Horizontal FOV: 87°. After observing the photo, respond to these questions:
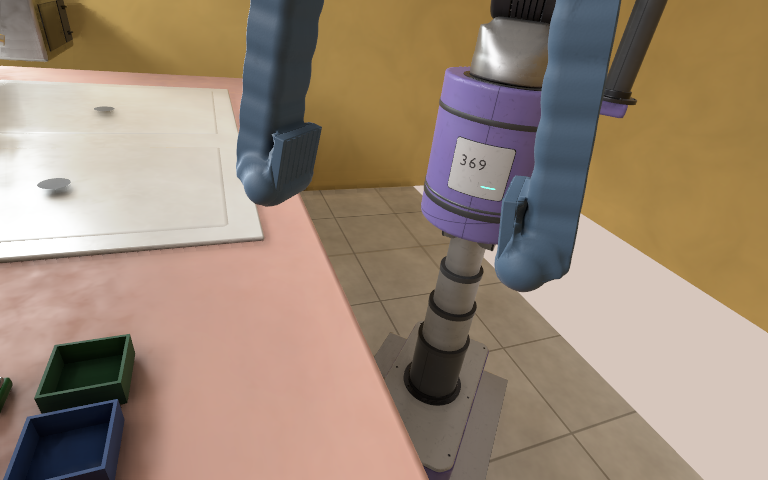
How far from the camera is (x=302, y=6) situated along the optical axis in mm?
189

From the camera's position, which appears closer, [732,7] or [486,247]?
[486,247]

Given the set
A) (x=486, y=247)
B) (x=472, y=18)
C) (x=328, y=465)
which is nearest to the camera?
(x=328, y=465)

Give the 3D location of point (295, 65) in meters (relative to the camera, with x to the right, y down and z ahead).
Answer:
(-0.045, -0.088, 0.206)

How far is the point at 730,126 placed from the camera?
7.678 feet

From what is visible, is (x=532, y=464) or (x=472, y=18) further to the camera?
(x=472, y=18)

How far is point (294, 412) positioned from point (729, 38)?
307.0cm

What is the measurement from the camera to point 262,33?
7.51 inches

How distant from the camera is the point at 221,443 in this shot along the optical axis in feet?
1.31

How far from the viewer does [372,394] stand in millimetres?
470

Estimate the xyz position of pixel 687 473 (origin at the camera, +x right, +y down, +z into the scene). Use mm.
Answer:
(1096, 843, 1476)

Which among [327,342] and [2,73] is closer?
[327,342]

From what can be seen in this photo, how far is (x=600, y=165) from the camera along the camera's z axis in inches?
124.26

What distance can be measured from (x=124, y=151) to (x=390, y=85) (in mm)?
2261

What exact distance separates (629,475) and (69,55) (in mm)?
3237

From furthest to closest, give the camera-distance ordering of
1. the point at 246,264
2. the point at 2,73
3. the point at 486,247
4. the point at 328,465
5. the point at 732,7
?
1. the point at 732,7
2. the point at 2,73
3. the point at 486,247
4. the point at 246,264
5. the point at 328,465

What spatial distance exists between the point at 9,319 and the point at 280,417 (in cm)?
36.7

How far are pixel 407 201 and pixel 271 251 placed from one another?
252.4 centimetres

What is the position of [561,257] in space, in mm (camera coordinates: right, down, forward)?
(77, 8, 178)

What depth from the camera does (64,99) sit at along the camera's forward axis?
48.49 inches

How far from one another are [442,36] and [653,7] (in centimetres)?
235.5

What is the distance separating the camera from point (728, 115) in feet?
7.69

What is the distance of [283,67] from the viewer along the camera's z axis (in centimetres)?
19.9
